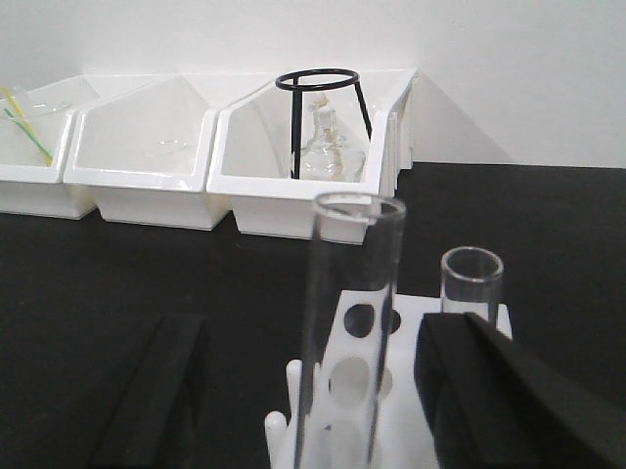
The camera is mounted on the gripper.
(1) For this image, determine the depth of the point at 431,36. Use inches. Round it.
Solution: 21 in
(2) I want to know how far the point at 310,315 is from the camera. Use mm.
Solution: 117 mm
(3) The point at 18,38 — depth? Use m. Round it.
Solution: 0.70 m
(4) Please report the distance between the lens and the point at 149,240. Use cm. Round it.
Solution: 46 cm
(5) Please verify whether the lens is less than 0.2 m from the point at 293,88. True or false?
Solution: false
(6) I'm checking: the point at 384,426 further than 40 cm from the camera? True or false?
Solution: false
